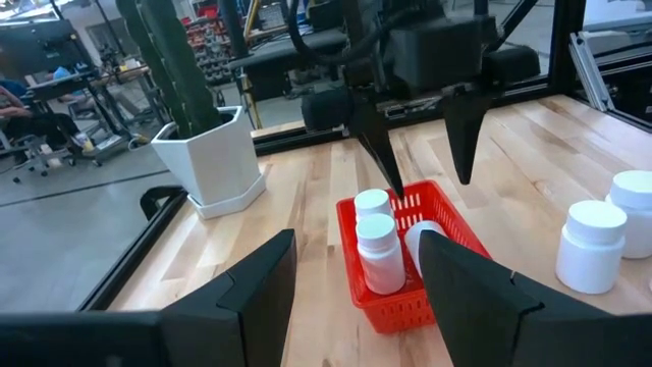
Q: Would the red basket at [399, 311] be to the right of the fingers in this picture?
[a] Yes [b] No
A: [a] Yes
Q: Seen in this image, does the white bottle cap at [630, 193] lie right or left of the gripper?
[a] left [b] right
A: [b] right
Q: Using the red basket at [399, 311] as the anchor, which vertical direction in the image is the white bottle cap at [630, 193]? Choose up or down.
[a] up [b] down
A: [a] up
